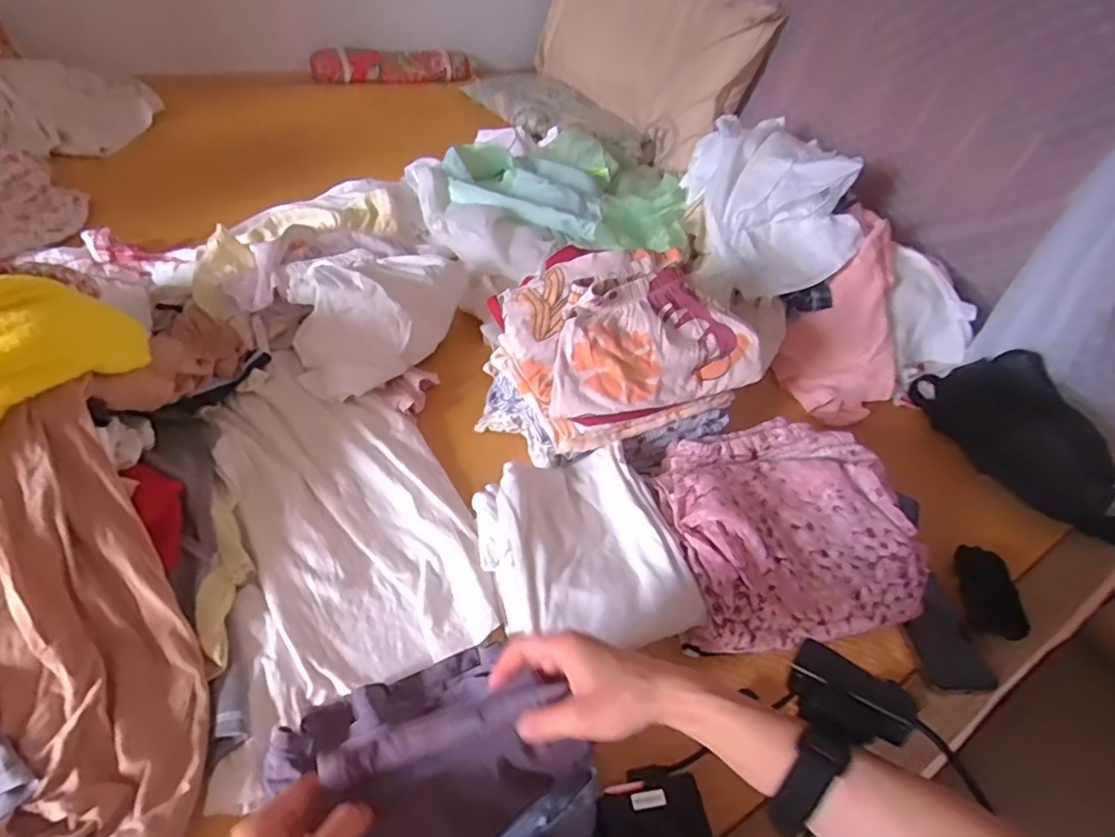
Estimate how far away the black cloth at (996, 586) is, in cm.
67.1
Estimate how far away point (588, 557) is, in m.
0.573
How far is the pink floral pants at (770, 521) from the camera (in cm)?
64.2
